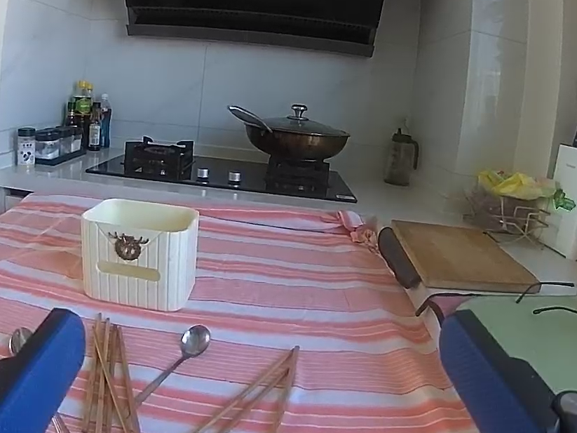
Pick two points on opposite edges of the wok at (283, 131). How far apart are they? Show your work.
Physical size ≈ 28.5 cm
Endpoints: (246, 131), (344, 131)
Size in pixels = 344 - 246 = 98 px
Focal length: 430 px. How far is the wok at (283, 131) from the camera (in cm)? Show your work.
Distance from the camera = focal length · physical size / size in pixels = 430 · 28.5 / 98 = 125.1 cm
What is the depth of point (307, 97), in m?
1.533
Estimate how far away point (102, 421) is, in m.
0.351
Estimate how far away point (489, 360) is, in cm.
8.4
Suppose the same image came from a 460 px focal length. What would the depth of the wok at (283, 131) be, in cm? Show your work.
Distance from the camera = focal length · physical size / size in pixels = 460 · 28.5 / 98 = 133.8 cm
